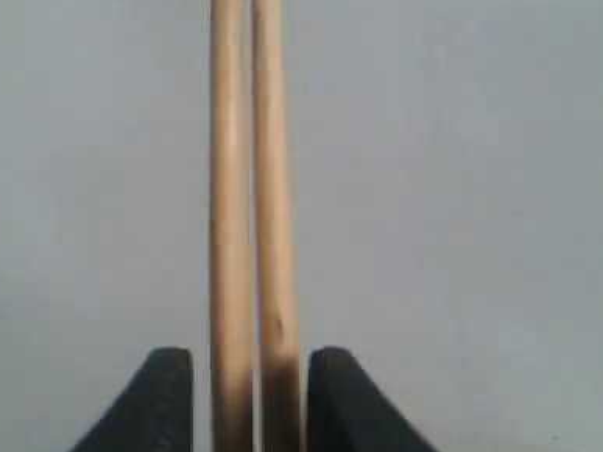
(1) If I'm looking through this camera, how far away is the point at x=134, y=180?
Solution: Around 388 mm
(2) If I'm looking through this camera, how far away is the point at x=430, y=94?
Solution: Around 279 mm
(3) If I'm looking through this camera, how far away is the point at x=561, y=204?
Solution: Around 272 mm
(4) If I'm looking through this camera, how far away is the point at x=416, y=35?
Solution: Around 274 mm
